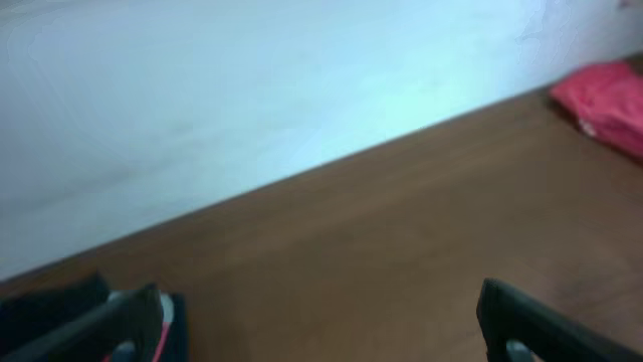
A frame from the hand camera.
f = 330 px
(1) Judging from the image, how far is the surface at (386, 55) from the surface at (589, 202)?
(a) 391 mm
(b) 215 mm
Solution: (a) 391 mm
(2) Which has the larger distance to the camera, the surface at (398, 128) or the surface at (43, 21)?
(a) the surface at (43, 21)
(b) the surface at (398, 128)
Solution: (b) the surface at (398, 128)
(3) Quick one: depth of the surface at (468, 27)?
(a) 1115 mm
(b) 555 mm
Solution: (b) 555 mm
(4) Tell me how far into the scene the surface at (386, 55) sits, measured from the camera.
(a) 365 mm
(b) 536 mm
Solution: (b) 536 mm
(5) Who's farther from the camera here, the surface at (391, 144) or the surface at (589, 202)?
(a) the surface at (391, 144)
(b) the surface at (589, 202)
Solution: (a) the surface at (391, 144)
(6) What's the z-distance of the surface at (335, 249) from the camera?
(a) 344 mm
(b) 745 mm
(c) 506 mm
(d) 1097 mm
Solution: (c) 506 mm
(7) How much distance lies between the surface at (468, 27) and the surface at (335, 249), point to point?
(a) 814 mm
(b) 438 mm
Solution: (b) 438 mm
